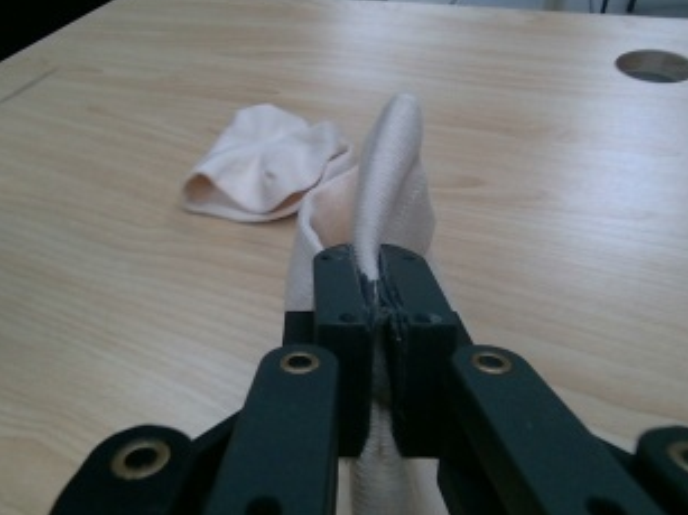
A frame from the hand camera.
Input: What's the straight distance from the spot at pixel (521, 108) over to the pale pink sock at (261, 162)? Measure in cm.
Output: 17.4 cm
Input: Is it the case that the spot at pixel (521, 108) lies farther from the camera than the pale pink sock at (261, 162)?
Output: yes
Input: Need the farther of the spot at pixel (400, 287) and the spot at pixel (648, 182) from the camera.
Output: the spot at pixel (648, 182)
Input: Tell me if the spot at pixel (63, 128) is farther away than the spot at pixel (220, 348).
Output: yes
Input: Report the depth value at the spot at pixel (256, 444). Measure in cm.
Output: 5.4 cm
